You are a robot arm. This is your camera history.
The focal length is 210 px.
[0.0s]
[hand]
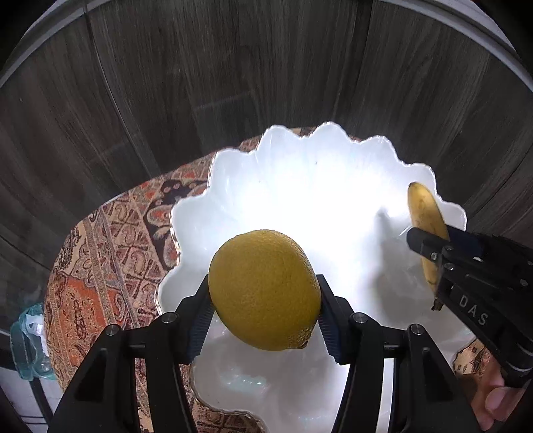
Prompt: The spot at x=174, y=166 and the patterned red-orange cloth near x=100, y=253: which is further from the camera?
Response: spot at x=174, y=166

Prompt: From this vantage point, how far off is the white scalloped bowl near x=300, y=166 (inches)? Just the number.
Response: 8.0

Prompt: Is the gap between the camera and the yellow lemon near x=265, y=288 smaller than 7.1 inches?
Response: Yes.

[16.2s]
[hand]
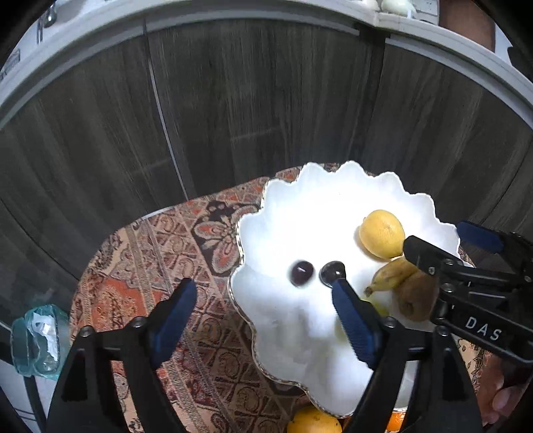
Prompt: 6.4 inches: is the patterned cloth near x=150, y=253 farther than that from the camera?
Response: Yes.

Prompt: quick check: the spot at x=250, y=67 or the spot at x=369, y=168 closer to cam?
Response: spot at x=250, y=67

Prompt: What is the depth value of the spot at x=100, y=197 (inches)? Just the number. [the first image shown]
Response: 11.3

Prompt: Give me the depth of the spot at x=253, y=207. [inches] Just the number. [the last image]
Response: 11.3

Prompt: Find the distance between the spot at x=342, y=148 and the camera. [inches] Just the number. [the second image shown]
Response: 19.7

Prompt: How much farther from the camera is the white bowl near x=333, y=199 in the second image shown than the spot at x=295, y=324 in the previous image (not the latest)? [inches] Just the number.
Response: 7.1

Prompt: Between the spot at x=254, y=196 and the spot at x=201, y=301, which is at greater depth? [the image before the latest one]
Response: spot at x=254, y=196

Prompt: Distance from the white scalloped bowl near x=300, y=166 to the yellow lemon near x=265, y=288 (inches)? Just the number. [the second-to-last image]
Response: 6.2

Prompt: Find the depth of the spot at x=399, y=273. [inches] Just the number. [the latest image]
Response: 7.5

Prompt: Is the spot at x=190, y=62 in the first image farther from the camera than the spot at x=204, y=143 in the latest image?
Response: No.

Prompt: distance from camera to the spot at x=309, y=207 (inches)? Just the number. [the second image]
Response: 9.8

